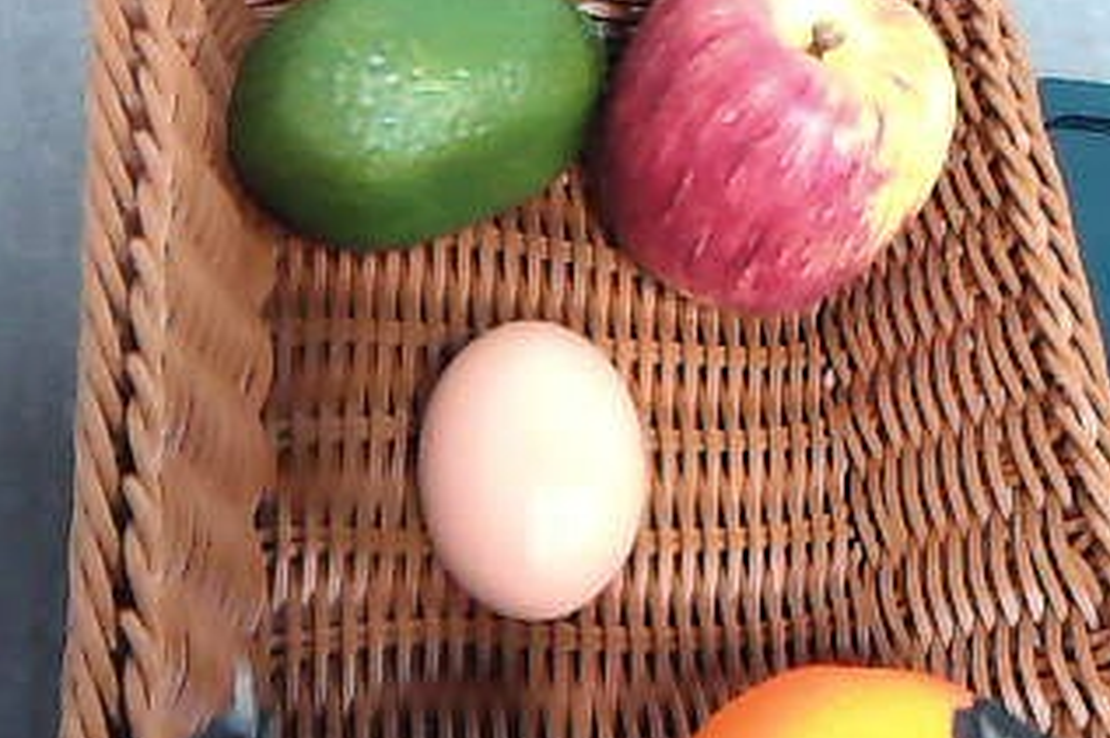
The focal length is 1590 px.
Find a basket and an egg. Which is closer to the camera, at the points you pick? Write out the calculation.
Basket: pixel (887, 470), depth ≈ 34.9 cm
Egg: pixel (530, 435), depth ≈ 29.4 cm
Compare the depths: 29.4 < 34.9
Closer: egg
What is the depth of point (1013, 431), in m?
0.33
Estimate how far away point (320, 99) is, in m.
0.30
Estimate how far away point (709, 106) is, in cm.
30.9
